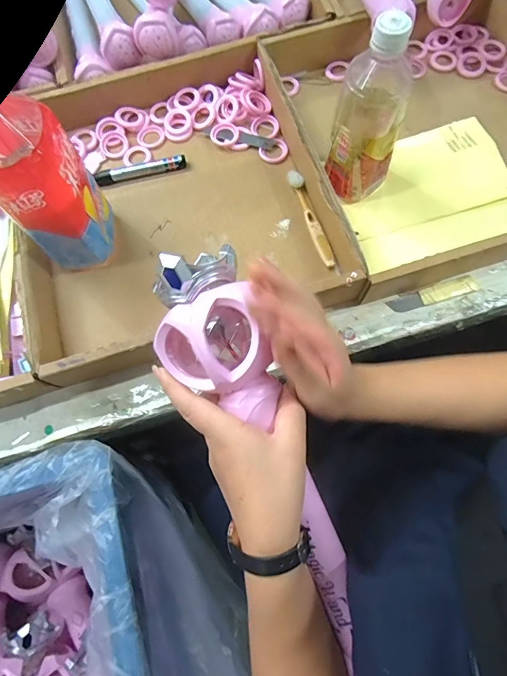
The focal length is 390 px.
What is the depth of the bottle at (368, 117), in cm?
40.3
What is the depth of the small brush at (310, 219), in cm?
47.1
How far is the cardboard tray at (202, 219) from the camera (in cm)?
46.5
